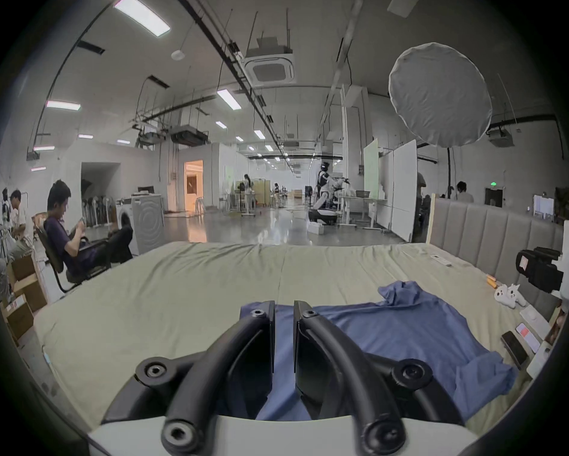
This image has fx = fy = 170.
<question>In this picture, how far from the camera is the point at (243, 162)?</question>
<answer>about 7.48 m</answer>
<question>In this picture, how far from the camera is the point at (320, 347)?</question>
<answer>about 0.06 m</answer>
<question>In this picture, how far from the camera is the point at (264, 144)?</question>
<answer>about 7.42 m</answer>
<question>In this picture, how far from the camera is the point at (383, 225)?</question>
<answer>about 3.61 m</answer>
